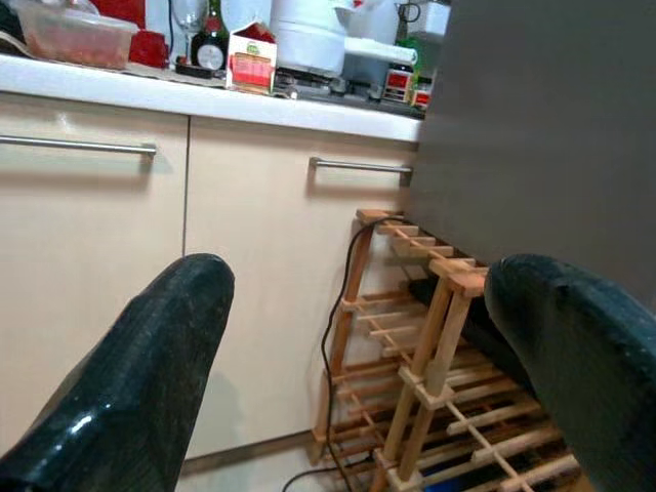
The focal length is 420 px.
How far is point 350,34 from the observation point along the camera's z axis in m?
0.97

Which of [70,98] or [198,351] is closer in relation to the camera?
[198,351]

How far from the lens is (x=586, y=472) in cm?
7.4

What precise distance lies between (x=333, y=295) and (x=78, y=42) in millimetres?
544

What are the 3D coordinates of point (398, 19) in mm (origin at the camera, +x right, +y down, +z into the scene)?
(168, -532, 997)

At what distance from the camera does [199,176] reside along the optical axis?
0.59 m

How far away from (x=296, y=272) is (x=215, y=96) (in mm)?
317

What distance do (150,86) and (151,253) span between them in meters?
0.23

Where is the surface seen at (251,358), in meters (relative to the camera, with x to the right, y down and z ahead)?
(-0.142, 0.217, 0.770)

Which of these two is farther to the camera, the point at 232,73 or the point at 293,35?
the point at 293,35

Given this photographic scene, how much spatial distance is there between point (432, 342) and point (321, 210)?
0.904ft

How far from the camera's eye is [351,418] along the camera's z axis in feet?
2.91

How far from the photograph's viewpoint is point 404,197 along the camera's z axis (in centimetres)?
75.3

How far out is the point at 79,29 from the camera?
496 mm

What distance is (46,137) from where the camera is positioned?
50.0cm

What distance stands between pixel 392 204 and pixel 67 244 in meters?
0.51

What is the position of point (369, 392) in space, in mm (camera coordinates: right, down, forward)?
(85, 312, 861)

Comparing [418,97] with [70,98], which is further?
[418,97]

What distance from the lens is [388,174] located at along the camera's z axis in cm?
72.4

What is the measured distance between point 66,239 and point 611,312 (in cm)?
62.8

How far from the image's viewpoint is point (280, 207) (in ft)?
2.18

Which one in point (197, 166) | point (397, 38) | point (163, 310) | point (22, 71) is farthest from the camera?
point (397, 38)

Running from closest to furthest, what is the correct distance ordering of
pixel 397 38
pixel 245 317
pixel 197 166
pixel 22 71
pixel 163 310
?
pixel 163 310, pixel 22 71, pixel 197 166, pixel 245 317, pixel 397 38
